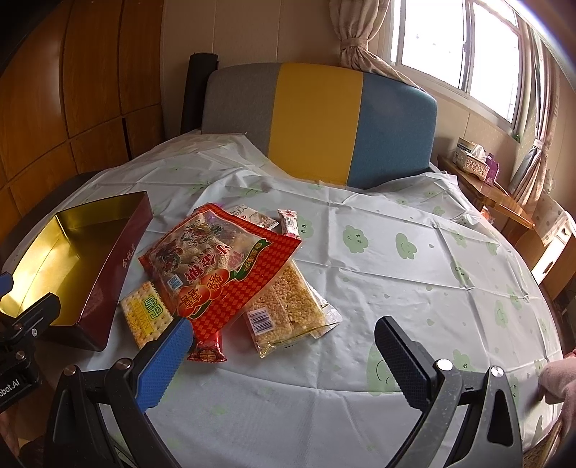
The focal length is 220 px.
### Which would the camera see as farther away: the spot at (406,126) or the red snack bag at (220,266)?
The spot at (406,126).

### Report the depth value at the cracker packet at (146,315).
Approx. 194mm.

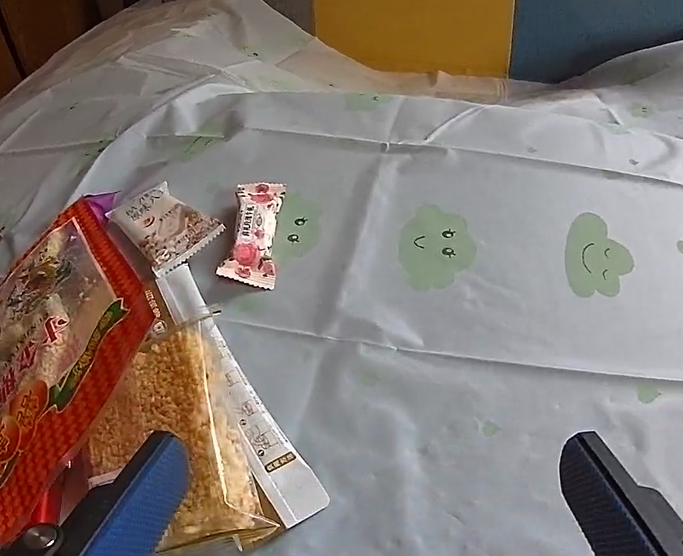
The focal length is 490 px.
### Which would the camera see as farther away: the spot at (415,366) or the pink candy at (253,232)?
The pink candy at (253,232).

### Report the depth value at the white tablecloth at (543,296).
Approx. 251mm.

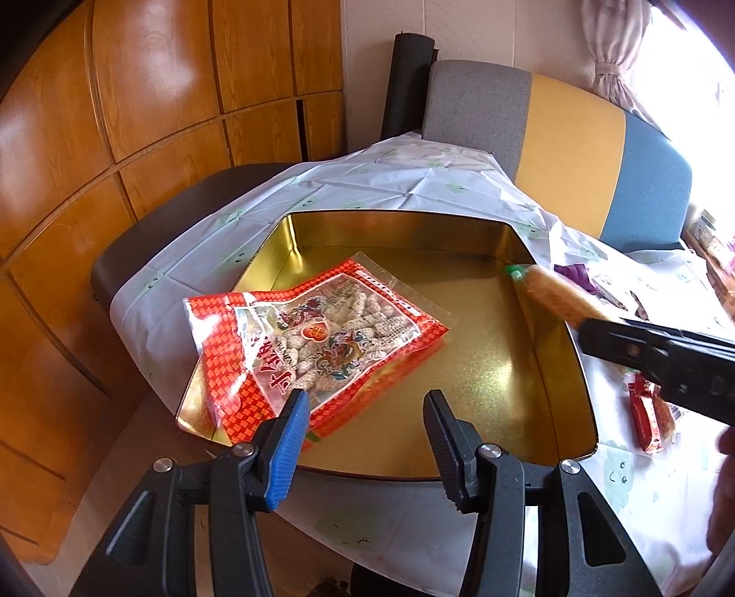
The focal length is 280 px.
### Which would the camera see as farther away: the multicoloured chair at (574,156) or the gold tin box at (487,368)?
The multicoloured chair.

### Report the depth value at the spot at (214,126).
Approx. 633mm.

